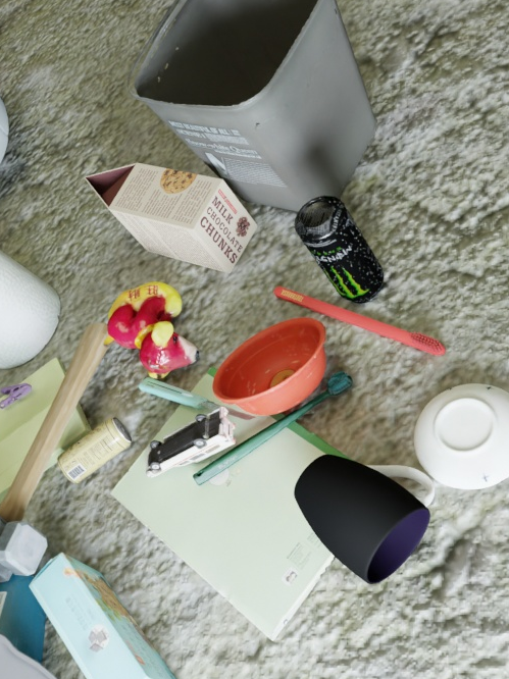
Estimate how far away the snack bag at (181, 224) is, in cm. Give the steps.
Edge pixels: (86, 180), (256, 227)
Real size ≈ 21.5 cm
Size in pixels = √((256 − 86)² + (227 − 180)²) = 176 px
Focal length ≈ 940 px
Depth = focal length × real size ÷ size in pixels = 940 × 21.5 ÷ 176 = 114.8 cm
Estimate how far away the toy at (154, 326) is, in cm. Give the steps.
Edge pixels: (154, 282), (154, 378)
Real size ≈ 11.1 cm
Size in pixels = 378 − 282 = 96 px
Depth = focal length × real size ÷ size in pixels = 940 × 11.1 ÷ 96 = 108.7 cm
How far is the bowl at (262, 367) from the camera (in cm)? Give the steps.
Edge pixels: (212, 391), (325, 335)
Real size ≈ 12.8 cm
Size in pixels = √((325 − 212)² + (391 − 335)²) = 126 px
Depth = focal length × real size ÷ size in pixels = 940 × 12.8 ÷ 126 = 95.5 cm
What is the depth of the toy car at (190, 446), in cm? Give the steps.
Edge pixels: (146, 463), (234, 425)
Real size ≈ 10.0 cm
Size in pixels = √((234 − 146)² + (463 − 425)²) = 96 px
Depth = focal length × real size ÷ size in pixels = 940 × 10.0 ÷ 96 = 97.9 cm
